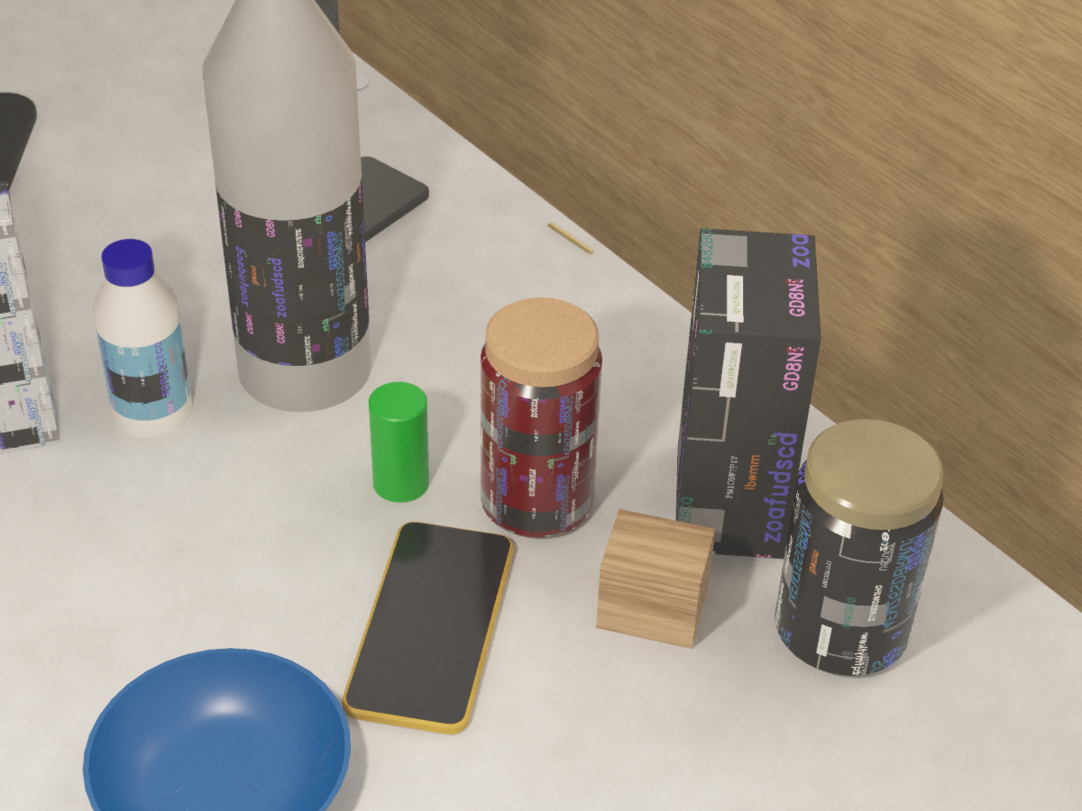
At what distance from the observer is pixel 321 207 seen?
1.089 m

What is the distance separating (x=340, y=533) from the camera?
3.663 ft

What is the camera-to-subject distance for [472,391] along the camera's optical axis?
121.1cm

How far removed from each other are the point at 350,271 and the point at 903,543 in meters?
0.384

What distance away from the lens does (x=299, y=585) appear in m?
1.085

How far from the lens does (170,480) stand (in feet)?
3.757

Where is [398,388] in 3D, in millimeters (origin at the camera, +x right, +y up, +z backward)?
(-85, 10, -1107)

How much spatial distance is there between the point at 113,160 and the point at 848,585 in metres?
0.688

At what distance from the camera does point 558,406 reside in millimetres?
1038

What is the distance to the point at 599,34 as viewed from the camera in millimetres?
1720

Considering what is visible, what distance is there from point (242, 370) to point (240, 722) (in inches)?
10.79

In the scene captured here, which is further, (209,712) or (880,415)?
(880,415)

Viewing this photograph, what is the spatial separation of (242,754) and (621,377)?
377mm

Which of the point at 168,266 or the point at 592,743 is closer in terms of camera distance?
the point at 592,743

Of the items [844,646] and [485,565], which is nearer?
[844,646]

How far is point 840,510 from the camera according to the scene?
0.961 metres

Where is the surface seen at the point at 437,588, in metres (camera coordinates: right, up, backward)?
(-0.060, -0.107, -1.075)

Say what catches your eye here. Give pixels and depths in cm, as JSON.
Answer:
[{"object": "cylinder", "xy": [399, 441], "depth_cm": 109.9}, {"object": "box", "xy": [747, 387], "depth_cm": 101.6}]
